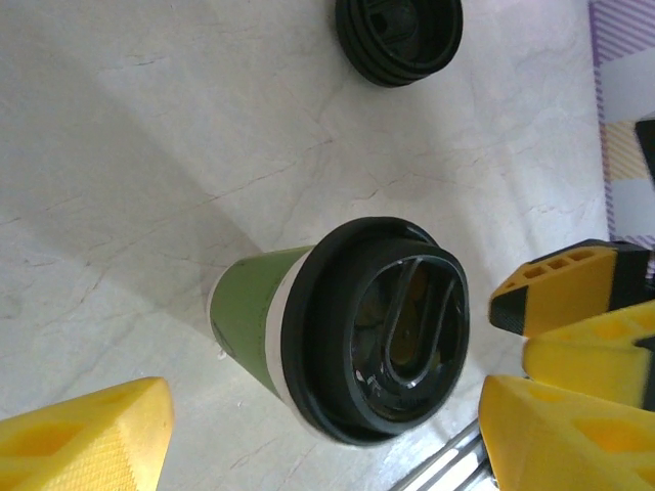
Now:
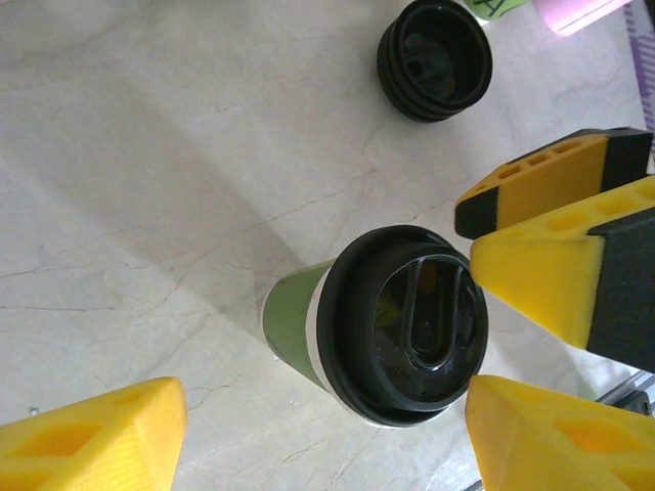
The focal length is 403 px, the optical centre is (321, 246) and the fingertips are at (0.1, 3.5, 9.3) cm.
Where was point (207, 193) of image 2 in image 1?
[130, 169]
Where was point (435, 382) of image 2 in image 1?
[410, 399]
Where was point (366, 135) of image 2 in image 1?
[322, 99]
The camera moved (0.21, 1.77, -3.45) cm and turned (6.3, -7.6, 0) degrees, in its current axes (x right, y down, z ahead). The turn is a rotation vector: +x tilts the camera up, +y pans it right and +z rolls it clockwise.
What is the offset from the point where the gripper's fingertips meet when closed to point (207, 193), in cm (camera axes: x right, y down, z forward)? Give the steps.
Same point in image 1: (130, 169)
Lens distortion: small
With the camera's turn undone = (130, 169) rotated by (-6.3, 7.6, 0) degrees = (194, 217)
Parallax in y = 217 - 193 = 24 px
Pixels from centre = 217 - 246 = -29 px
Depth = (focal length × move down - pixels from centre × move ahead) / parallax = (403 × 1.77 - (-29) × (-3.45)) / 24 = (713.31 - 100.05) / 24 = 613.26 / 24 = 25.6 cm
Right of the camera = (x - centre x) × depth / focal length = (207 - 321) × 25.6 / 403 = -7.2 cm
Down from the camera = (y - centre y) × depth / focal length = (193 - 246) × 25.6 / 403 = -3.4 cm
Offset = (right, down, depth) - fingertips = (-7.2, -3.4, 25.6) - (0.1, 3.5, 9.3) = (-7.3, -6.9, 16.3) cm
Between the fingers? no
